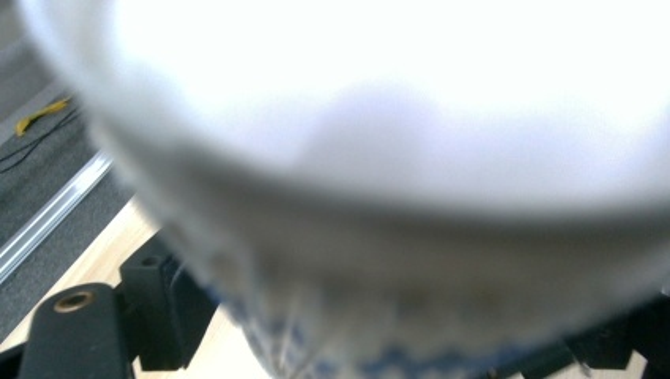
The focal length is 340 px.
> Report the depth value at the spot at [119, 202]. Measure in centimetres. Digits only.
115.8
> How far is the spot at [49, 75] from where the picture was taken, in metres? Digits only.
1.446
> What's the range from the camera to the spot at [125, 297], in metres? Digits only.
0.066
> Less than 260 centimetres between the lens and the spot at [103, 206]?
yes
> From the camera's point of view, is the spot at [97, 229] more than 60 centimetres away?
yes
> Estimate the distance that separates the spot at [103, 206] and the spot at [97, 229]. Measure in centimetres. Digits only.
8.7
